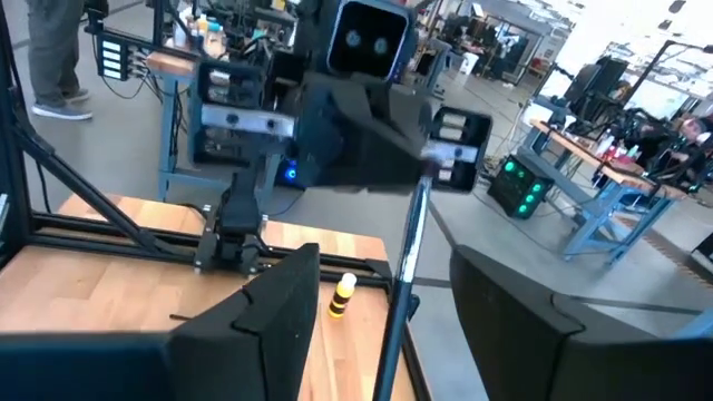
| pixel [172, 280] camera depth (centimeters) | 69 |
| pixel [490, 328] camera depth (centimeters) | 8 |
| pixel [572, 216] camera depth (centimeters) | 357 |
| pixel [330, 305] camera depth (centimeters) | 73 |
